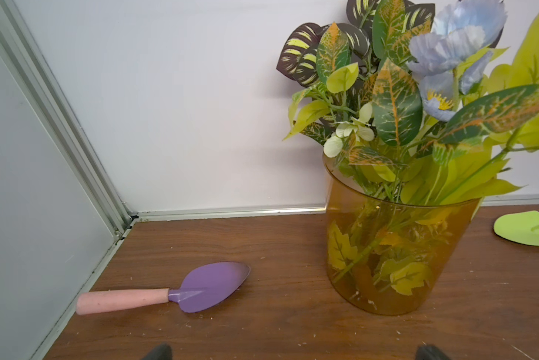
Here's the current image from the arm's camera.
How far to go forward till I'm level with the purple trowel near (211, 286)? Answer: Approximately 20.0 cm
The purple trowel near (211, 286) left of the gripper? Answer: Yes
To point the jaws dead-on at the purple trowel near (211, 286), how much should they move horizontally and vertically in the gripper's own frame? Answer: Left: 10.9 cm / down: 16.0 cm
